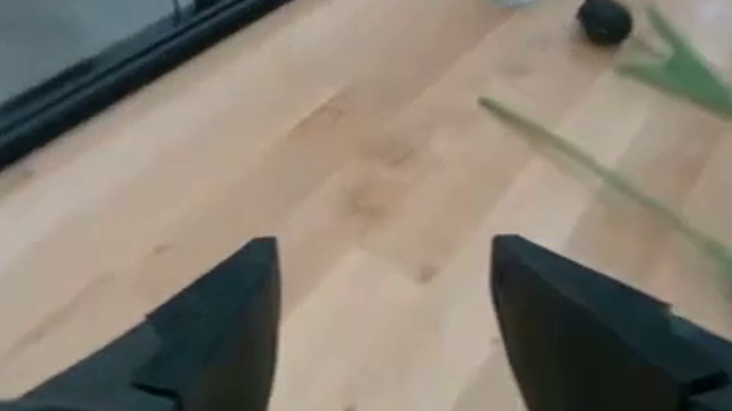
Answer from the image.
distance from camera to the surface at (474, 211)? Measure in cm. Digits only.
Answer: 39.6
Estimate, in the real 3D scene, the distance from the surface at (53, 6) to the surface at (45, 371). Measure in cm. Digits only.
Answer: 216.7
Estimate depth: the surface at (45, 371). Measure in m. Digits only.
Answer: 0.303
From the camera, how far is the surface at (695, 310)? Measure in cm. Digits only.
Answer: 35.9
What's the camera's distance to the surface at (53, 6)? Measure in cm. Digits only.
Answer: 209.5
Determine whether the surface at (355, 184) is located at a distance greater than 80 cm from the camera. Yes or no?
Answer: no
